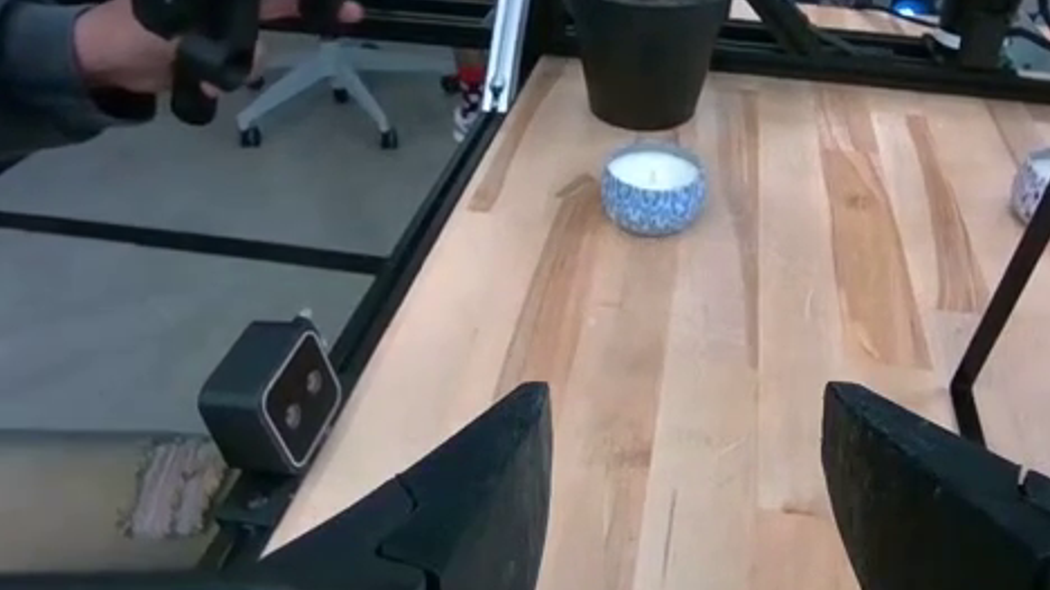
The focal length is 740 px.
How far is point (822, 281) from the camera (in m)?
0.412
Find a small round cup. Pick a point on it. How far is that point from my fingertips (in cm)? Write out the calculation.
Where the fingertips would meet: pixel (706, 425), depth ≈ 10.9 cm
Small round cup: pixel (654, 178), depth ≈ 42.3 cm
Forward = object depth - fingertip depth = 42.3 - 10.9 = 31.4 cm
Right of the fingertips ≈ 0.0 cm
Down from the fingertips ≈ -8.8 cm
Distance = sqrt(forward^2 + right^2 + down^2) = sqrt(31.4^2 + 0.0^2 + (-8.8)^2) = 32.6 cm
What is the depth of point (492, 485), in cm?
7.3
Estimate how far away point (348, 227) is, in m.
1.727
